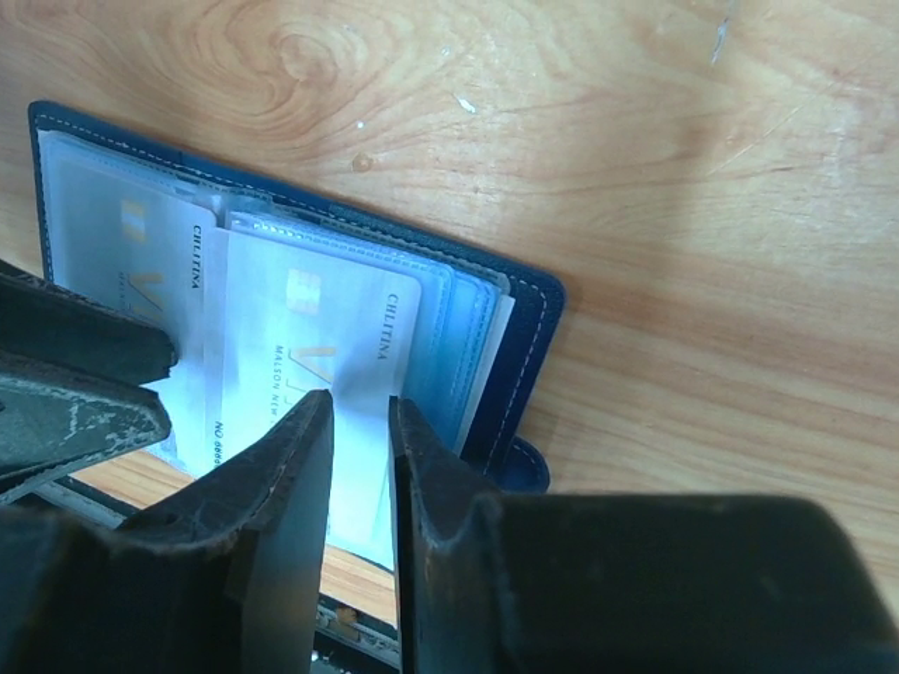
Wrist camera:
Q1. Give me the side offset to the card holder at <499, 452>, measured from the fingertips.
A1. For the fingers to line up with the card holder at <499, 452>, the hand should shift 0.034m right.

